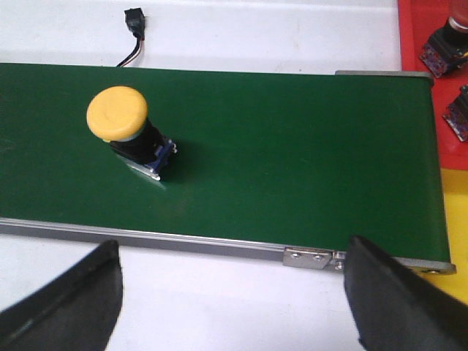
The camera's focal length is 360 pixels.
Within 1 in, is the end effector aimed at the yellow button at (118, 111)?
No.
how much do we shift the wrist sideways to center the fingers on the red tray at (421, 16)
That's 20.5 cm right.
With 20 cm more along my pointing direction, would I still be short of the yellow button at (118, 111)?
No.
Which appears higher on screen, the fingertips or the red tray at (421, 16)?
The red tray at (421, 16) is higher in the photo.
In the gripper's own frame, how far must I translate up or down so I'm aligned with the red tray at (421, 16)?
It's 8.6 cm up in the gripper's frame.
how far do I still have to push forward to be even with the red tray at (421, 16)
Approx. 34.0 cm.
